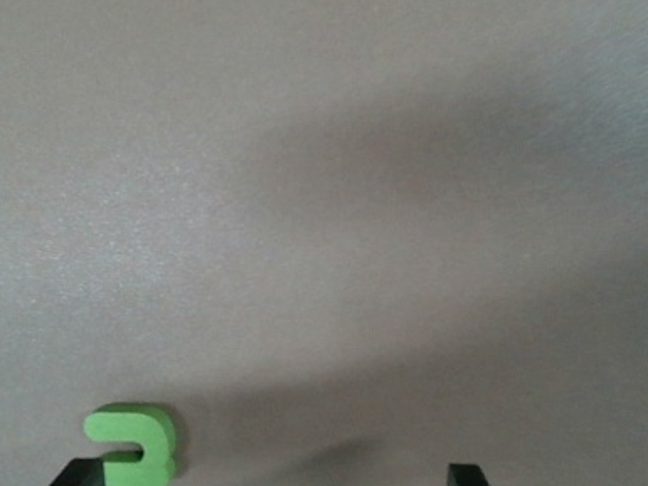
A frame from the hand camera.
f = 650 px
> How far off is the point at (x=638, y=424) from whoever took this picture, in m? Digits only.
0.187
> Where along the depth axis is the point at (x=381, y=466), counting from the camera, in m? Digits only.
0.190
> What is the depth value of the point at (x=239, y=200), in m? Digits only.
0.188
> What distance is the point at (x=260, y=264) from the camera at, in m? Digits only.
0.188
